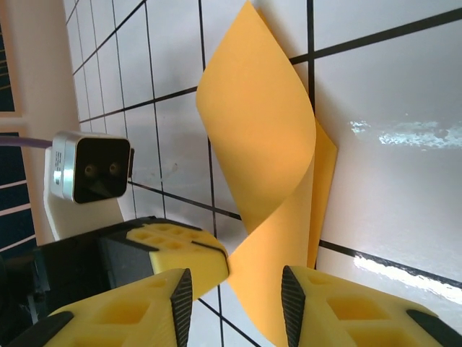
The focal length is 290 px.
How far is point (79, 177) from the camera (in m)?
0.17
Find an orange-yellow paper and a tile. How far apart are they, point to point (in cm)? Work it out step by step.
Orange-yellow paper: at (254, 106), depth ≈ 18.2 cm
Tile: at (182, 131), depth ≈ 26.5 cm
Offset in the image plane ≈ 6.0 cm
Depth offset = 26.5 - 18.2 = 8.3 cm
Distance = √(offset in the image plane² + depth offset²) = √(6.0² + 8.3²) = 10.2 cm
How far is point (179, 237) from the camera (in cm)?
17.3
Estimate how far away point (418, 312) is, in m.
0.06
